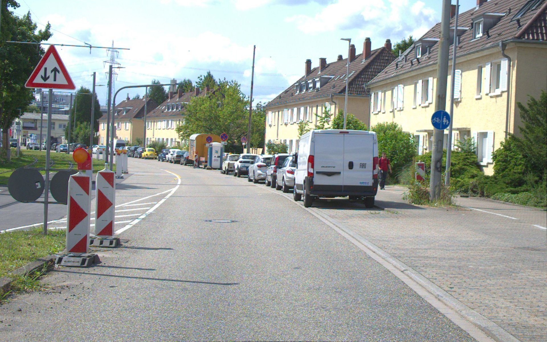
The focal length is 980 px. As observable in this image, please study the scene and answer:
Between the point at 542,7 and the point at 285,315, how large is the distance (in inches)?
1352

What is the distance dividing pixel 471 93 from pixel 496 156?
5031 mm

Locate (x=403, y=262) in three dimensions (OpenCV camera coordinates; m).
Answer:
(1.91, 1.36, 14.14)

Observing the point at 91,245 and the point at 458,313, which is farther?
the point at 91,245

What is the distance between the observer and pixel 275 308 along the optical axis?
9626mm

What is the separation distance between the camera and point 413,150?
5026cm

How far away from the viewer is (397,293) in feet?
35.5

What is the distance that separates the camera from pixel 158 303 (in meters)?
9.97

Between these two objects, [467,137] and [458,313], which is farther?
[467,137]

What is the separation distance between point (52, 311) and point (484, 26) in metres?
40.3

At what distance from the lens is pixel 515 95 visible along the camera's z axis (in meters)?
39.4

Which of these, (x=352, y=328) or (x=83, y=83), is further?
(x=83, y=83)

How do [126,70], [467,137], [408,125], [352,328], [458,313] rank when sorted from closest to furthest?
[352,328] → [458,313] → [126,70] → [467,137] → [408,125]

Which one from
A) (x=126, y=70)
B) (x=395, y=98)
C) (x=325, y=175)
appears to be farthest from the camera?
(x=395, y=98)

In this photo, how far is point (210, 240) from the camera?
55.8 ft

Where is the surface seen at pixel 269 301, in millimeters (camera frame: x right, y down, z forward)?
(-20, 1380, 10153)

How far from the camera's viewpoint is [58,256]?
13.3 metres

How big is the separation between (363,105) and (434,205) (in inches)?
1895

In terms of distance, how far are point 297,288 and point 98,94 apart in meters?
3.91

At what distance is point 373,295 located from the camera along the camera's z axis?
34.8 ft

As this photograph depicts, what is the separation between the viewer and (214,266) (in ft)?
42.9

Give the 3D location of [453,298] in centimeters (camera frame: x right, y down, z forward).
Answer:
(196, 140, 1052)

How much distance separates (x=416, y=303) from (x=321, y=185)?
55.9ft
